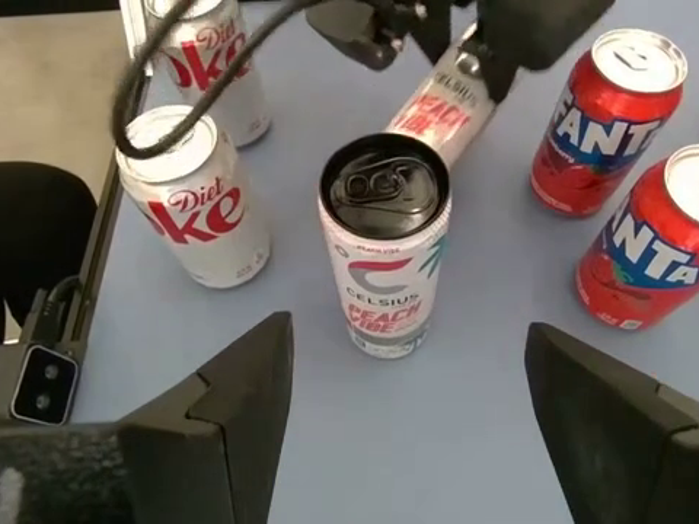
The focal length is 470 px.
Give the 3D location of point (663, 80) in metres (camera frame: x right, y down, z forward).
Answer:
(0.178, -0.103, 0.258)

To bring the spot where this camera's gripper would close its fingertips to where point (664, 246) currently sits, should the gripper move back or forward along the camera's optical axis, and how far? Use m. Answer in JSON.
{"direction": "forward", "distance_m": 0.120}

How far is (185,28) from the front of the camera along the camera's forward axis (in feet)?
1.039

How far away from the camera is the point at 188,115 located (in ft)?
0.825

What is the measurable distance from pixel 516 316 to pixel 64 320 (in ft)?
1.040

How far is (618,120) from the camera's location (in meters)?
0.270

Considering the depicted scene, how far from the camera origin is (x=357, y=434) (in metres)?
0.296

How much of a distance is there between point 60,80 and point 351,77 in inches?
68.41

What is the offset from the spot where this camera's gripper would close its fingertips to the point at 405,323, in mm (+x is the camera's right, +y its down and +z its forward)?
(15, 15, 153)

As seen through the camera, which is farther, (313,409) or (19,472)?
(313,409)

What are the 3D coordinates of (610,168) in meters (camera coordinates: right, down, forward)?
(0.171, -0.061, 0.301)

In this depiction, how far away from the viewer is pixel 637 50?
270 mm

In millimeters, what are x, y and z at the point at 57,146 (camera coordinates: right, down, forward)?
(-952, -378, 1586)

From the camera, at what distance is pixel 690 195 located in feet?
0.723

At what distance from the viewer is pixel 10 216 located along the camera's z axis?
1.679 ft

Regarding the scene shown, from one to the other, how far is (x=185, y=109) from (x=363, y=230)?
15.0cm

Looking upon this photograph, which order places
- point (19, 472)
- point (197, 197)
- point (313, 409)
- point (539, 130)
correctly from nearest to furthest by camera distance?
point (19, 472), point (197, 197), point (313, 409), point (539, 130)

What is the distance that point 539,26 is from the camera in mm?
213

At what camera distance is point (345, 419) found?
11.86 inches

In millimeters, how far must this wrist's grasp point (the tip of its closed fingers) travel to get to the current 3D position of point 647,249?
192

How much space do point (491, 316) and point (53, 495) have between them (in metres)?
0.315

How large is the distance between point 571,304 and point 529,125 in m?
0.170

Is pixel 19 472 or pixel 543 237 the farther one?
pixel 543 237

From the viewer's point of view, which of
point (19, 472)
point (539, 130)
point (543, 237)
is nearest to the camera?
point (19, 472)

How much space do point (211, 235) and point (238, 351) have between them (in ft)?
0.725

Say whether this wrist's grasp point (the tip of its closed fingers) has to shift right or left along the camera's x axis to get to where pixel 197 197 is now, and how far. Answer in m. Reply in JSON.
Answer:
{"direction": "left", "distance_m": 0.099}

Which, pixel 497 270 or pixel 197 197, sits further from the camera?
pixel 497 270
